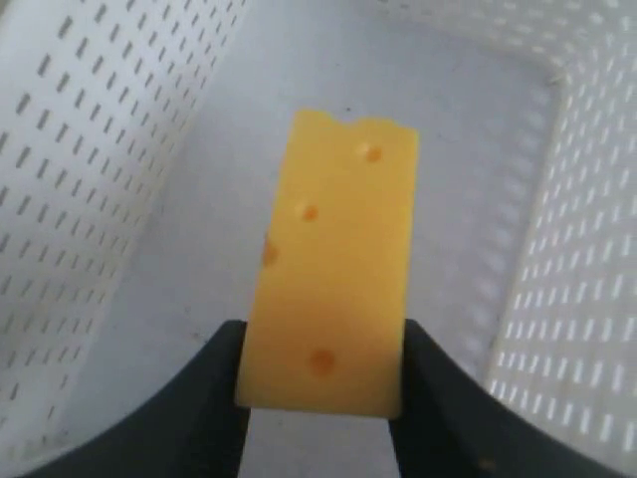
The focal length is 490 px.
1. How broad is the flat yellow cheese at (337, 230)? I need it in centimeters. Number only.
3.1
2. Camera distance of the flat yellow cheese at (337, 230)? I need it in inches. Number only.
4.2
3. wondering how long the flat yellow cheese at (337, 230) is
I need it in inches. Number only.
2.6
